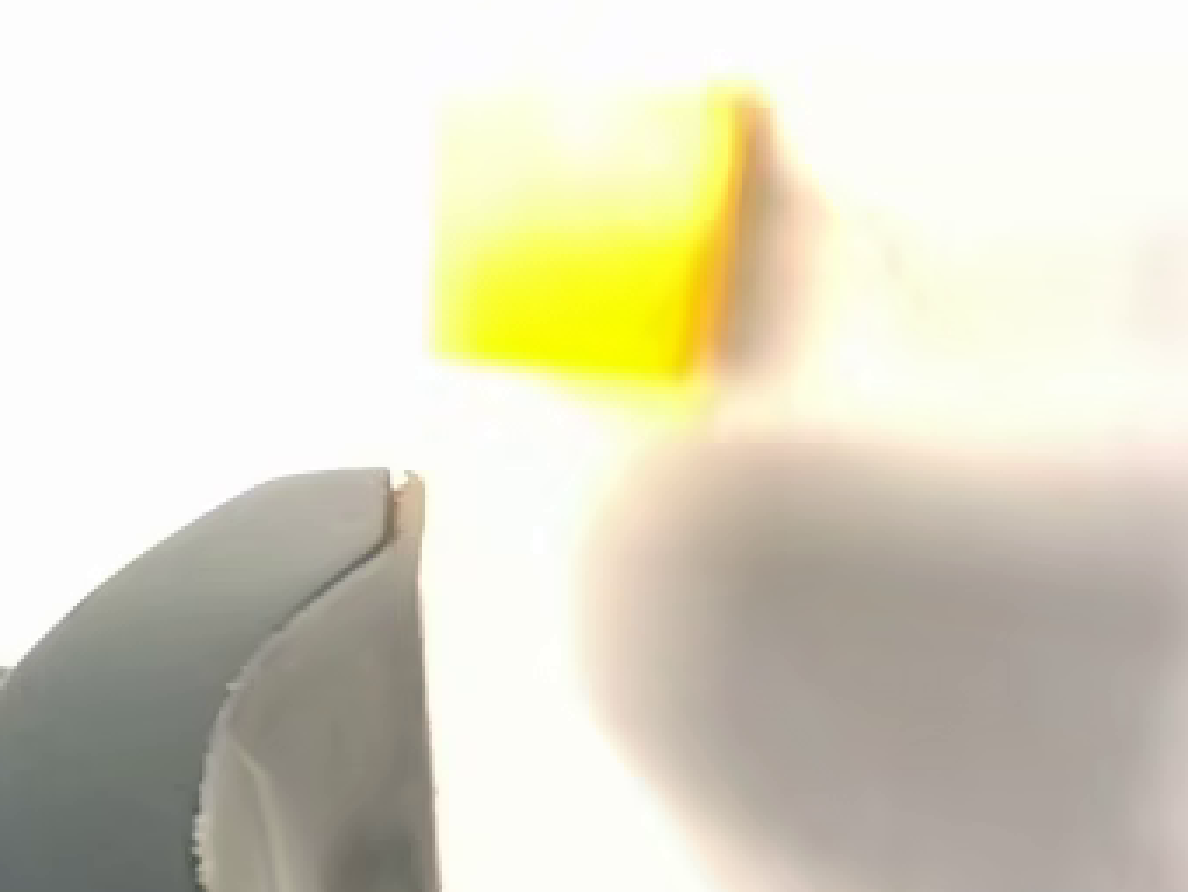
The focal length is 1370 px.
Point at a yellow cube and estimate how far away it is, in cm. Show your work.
Position in the image: (587, 210)
Endpoints: (441, 225), (734, 237)
Apparent span = sqrt((734 - 441)**2 + (237 - 225)**2) = 293 px
Actual span ~ 3.8 cm
Distance from the camera = focal length * actual span / apparent span = 1370 * 3.8 / 293 = 17.8 cm
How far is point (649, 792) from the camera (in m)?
0.26
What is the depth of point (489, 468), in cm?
23.8
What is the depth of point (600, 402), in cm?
22.8
